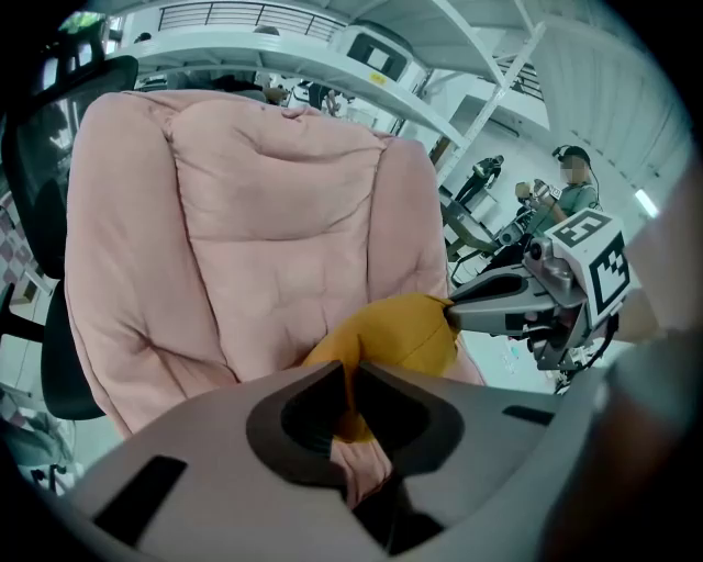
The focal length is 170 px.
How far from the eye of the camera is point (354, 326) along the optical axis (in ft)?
0.395

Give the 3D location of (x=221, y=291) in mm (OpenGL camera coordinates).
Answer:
(-207, -15, -233)

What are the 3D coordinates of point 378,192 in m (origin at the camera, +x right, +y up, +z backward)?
(0.065, 0.195, -0.334)

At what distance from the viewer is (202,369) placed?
0.182 m

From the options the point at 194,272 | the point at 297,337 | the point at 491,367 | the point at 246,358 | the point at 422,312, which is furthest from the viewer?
the point at 491,367

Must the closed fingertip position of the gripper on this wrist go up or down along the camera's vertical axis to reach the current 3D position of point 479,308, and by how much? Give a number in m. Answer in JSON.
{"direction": "up", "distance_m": 0.029}

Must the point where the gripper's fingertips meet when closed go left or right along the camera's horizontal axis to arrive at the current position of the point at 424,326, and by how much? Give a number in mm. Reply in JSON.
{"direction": "right", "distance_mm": 55}

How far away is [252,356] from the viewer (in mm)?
283

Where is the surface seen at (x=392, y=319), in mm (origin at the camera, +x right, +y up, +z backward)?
(33, -29, -122)

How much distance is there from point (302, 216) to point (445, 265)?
332mm

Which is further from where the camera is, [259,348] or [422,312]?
[259,348]

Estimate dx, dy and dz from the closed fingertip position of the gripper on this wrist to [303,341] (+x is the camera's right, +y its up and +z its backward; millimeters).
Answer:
(-112, -85, -256)

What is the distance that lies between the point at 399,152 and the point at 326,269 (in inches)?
12.05

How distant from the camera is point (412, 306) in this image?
0.132m

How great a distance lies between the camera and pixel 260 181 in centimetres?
19.6

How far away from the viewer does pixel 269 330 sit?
31.0cm

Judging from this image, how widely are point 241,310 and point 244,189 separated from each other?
0.645 ft

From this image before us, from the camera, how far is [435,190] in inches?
12.78

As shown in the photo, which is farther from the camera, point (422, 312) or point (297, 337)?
point (297, 337)

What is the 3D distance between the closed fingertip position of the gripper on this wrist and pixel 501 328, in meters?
0.133

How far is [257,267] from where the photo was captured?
0.269 m

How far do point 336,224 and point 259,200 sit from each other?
6.00 inches

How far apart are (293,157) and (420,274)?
339mm

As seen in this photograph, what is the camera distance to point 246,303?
0.875 feet

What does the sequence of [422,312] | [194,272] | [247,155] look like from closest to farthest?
[422,312], [247,155], [194,272]

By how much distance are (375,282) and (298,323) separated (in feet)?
0.668

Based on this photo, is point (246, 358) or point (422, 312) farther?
point (246, 358)
